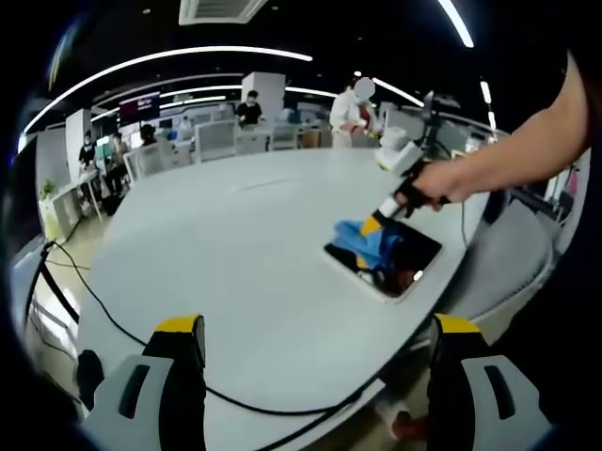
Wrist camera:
**Quick one: depth of pixel column 320, row 164?
Options: 68.8 cm | 49.0 cm | 34.9 cm | 96.6 cm**
96.6 cm

**Is the camera closer to pixel column 290, row 100 than to pixel column 249, row 206?
Options: No | Yes**
No

**Between pixel column 284, row 104 and pixel column 243, row 347, which is at greater depth?
Options: pixel column 243, row 347 | pixel column 284, row 104**
pixel column 284, row 104

**Is pixel column 288, row 322 less than 46 cm away from where the picture was taken?
Options: No | Yes**
Yes

**What's the range from the camera to pixel column 177, row 91?
Options: 338.2 cm | 203.8 cm**
338.2 cm

